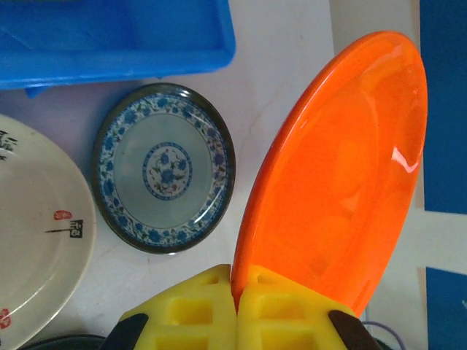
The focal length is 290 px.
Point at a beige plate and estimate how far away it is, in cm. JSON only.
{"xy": [47, 214], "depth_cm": 19.4}
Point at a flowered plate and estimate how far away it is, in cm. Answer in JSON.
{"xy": [164, 160], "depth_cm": 26.2}
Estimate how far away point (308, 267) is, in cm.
15.0
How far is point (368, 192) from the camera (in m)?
0.168
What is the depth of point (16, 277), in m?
0.182
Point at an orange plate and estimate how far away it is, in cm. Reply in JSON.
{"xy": [333, 191], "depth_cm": 14.7}
